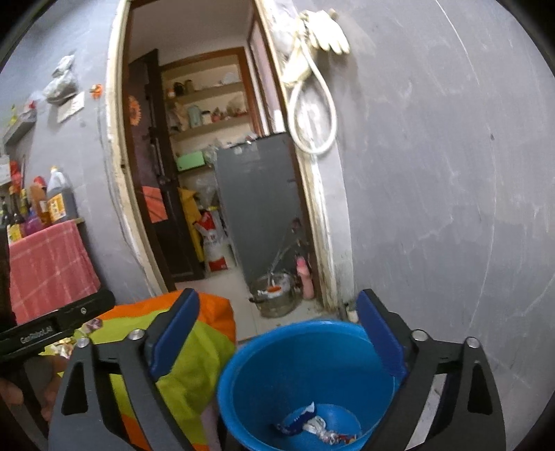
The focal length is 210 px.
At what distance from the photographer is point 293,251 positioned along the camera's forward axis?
3.841ft

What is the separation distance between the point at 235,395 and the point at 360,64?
0.80 m

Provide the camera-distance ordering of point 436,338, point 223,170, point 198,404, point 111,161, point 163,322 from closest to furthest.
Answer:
point 163,322 < point 198,404 < point 436,338 < point 111,161 < point 223,170

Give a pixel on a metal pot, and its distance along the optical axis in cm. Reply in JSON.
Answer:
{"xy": [276, 295], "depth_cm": 97.9}

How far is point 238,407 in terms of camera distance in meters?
0.22

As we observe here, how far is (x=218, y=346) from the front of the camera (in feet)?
0.95

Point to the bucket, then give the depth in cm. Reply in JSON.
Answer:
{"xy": [278, 375], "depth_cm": 35.0}

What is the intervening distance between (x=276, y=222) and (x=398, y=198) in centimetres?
74.0

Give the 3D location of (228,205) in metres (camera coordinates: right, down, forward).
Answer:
(-0.245, -0.135, 1.090)

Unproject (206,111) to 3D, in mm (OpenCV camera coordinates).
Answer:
(-670, -1160, 1752)

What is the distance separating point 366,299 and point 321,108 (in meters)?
0.80

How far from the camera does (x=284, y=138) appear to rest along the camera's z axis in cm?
108.1

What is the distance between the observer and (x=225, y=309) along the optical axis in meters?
0.39

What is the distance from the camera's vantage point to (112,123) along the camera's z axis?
1.833ft

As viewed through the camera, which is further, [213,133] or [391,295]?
[213,133]

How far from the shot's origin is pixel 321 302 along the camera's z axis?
1.00 meters

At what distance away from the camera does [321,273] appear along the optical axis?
3.025 feet

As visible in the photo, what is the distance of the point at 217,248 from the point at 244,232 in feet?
1.96

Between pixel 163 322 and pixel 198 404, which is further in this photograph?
pixel 198 404
